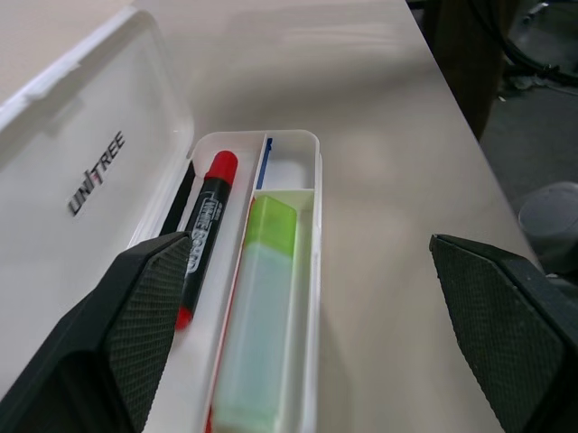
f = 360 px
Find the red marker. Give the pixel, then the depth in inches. (205, 225), 7.9 in
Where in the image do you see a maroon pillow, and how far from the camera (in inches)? I can't find the maroon pillow in this picture.
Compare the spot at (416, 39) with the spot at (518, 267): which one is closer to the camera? the spot at (518, 267)
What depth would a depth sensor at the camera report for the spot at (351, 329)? around 6.6 in
